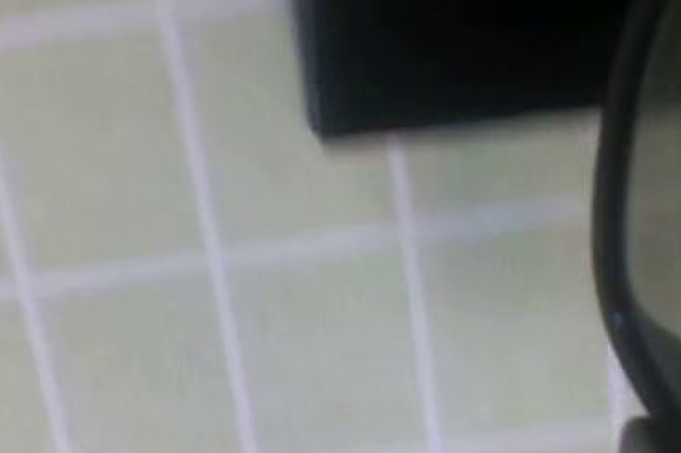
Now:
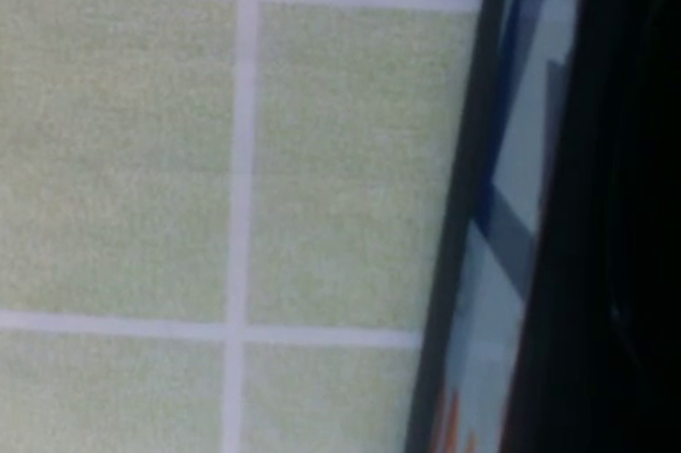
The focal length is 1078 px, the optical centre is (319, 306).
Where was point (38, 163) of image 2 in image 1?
out of view
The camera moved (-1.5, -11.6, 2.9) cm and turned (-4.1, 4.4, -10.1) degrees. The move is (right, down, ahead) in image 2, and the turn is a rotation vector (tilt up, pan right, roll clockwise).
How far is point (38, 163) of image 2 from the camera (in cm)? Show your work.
Match in image 1: out of view, so can't triangulate
Estimated depth ≈ 14.7 cm
